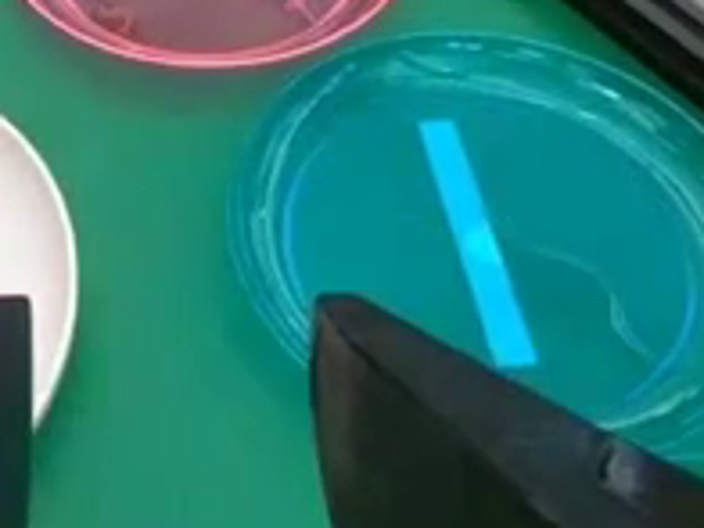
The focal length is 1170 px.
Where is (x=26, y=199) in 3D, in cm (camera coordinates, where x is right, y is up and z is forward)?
(-9.9, 1.9, 34.7)

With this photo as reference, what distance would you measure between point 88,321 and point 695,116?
215 mm

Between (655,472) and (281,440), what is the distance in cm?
25.8

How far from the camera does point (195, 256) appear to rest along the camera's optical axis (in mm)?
363

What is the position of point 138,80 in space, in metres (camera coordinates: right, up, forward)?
(-0.074, 0.064, 0.402)

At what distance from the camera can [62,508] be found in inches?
12.21

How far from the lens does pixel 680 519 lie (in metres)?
0.073

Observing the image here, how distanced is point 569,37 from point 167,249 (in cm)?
17.0

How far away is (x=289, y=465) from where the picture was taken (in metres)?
0.328

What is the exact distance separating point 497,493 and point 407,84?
0.346 meters

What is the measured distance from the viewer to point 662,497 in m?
0.076

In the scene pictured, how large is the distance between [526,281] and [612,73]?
0.291 ft

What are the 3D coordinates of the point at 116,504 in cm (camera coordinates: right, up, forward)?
(-6.3, -6.4, 31.3)

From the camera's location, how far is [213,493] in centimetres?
32.0

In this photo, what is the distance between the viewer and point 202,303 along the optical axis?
0.354 meters

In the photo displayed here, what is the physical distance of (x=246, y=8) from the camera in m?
0.427

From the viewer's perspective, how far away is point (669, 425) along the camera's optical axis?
1.133ft

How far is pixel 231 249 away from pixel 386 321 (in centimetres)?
26.2
